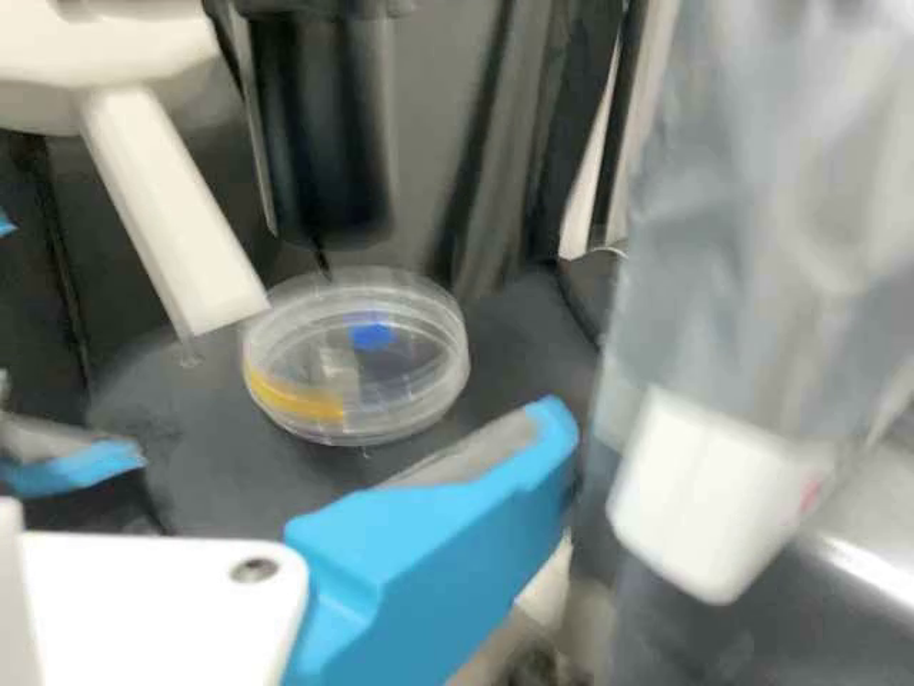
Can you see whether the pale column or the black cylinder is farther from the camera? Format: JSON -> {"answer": "pale column"}
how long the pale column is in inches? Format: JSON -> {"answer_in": 5.6}
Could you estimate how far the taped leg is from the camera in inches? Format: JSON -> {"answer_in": 3.1}
